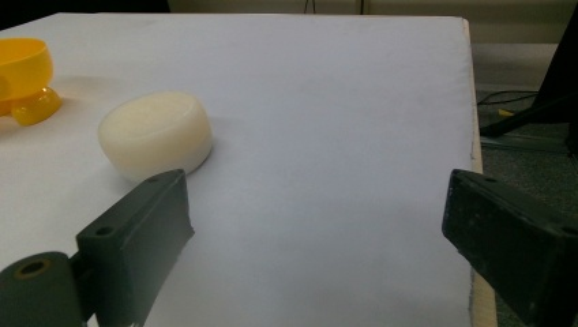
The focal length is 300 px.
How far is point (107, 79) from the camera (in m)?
0.329
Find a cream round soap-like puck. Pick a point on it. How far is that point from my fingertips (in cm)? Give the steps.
Where the fingertips would meet: pixel (311, 180), depth ≈ 11.2 cm
Cream round soap-like puck: pixel (156, 136), depth ≈ 16.7 cm
Ahead = object depth - fingertip depth = 16.7 - 11.2 = 5.5 cm
Right of the fingertips ≈ -8.3 cm
Down from the fingertips ≈ -2.1 cm
Straight-line distance = sqrt(ahead^2 + right^2 + down^2) = sqrt(5.5^2 + (-8.3)^2 + (-2.1)^2) = 10.2 cm
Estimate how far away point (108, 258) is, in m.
0.062
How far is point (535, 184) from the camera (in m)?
1.290
